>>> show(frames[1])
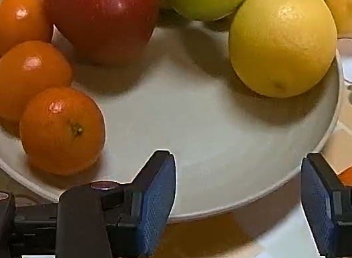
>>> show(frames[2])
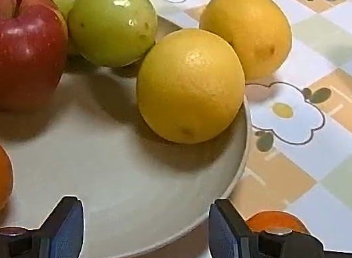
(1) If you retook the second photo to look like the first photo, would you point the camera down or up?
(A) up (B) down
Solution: B
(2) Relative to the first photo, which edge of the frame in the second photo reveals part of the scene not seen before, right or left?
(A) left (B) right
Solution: B
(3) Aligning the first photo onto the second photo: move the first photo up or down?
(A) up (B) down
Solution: B
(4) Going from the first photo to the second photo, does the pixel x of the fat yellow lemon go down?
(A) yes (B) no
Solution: A
